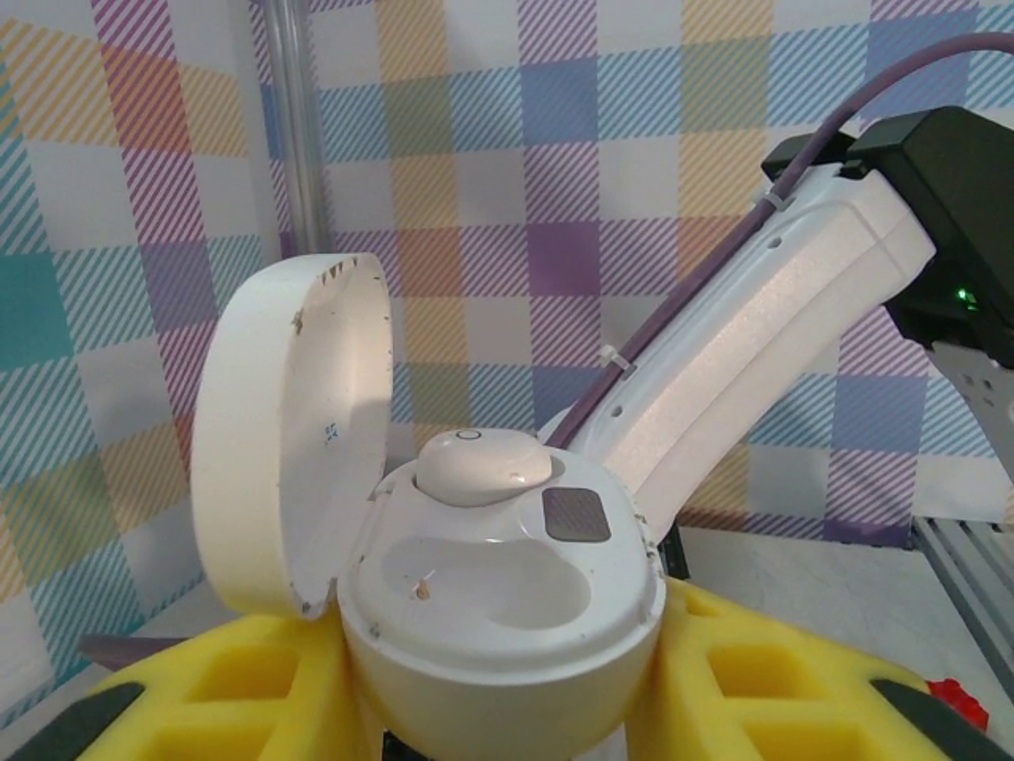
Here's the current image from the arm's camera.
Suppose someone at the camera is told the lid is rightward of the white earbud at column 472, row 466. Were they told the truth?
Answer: no
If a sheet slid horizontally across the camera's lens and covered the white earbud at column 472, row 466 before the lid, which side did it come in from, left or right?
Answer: right
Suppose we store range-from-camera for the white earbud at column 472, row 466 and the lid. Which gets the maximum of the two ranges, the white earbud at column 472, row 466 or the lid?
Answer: the white earbud
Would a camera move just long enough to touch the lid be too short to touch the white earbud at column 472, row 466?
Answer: yes
